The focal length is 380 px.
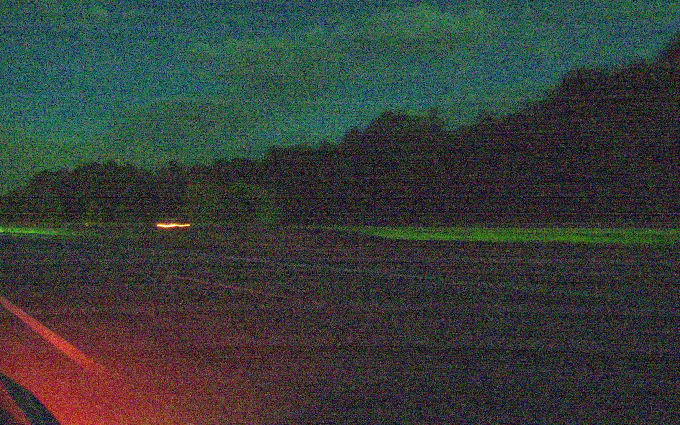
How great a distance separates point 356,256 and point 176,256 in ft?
28.0

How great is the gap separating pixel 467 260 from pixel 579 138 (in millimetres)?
47308

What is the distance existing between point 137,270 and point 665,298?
12.8 metres

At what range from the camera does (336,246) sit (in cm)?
1295

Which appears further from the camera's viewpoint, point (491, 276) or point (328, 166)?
point (328, 166)

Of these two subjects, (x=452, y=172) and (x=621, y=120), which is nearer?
(x=621, y=120)

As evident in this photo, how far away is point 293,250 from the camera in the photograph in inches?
565

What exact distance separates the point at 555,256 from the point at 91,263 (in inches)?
591

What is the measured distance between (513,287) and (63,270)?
1287 cm

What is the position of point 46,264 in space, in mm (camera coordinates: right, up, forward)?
(-10704, -1834, 13819)

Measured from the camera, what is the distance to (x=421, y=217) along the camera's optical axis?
204ft

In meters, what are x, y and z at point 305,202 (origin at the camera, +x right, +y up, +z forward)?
(-7.08, 2.00, 79.61)

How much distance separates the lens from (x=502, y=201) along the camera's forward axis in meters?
55.5

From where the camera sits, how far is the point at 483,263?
972cm

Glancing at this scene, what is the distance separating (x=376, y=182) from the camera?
229ft

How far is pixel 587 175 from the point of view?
147 feet

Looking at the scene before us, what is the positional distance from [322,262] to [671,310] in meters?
9.11

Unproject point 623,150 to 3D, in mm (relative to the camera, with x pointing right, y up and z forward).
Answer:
(29016, 6174, 39493)

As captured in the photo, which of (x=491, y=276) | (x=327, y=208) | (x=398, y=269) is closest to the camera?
(x=491, y=276)

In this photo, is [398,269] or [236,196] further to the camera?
[236,196]

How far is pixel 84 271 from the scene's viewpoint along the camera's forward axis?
1170 cm

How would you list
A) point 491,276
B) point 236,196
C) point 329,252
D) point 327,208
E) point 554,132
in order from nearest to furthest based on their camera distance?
point 491,276
point 329,252
point 554,132
point 236,196
point 327,208

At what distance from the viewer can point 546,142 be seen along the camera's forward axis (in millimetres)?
52799
